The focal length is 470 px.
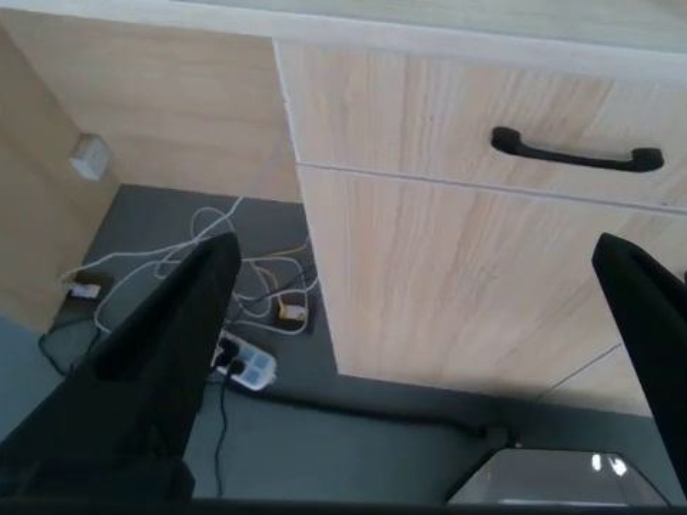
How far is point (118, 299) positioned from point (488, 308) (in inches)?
35.19

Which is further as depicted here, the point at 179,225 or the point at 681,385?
the point at 179,225

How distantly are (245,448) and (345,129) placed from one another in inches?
32.31

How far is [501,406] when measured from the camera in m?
1.031

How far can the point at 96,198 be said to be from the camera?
123.5cm

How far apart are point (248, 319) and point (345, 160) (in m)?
0.772

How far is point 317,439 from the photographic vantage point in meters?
1.010

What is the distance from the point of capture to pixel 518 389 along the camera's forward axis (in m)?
0.938

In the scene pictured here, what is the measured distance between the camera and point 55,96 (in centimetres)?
108.4

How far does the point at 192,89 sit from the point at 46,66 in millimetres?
294

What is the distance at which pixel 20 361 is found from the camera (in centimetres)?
111.0

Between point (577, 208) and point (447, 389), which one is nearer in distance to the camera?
point (577, 208)

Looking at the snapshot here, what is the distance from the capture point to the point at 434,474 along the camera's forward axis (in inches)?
38.11

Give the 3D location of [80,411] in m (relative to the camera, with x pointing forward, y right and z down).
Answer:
(0.079, -0.041, 0.024)

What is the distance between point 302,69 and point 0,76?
90.0cm

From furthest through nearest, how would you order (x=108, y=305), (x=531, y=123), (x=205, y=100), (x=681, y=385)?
(x=108, y=305)
(x=205, y=100)
(x=531, y=123)
(x=681, y=385)

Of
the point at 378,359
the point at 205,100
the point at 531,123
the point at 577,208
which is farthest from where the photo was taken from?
the point at 205,100

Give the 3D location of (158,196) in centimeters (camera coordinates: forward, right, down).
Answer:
(128.9, -47.1, -15.6)

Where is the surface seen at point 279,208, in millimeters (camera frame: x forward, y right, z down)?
(1250, -157, -125)

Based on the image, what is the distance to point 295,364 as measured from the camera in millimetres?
1084

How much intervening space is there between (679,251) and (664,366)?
0.441m

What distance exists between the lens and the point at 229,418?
1.039m

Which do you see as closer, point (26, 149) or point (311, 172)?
point (311, 172)
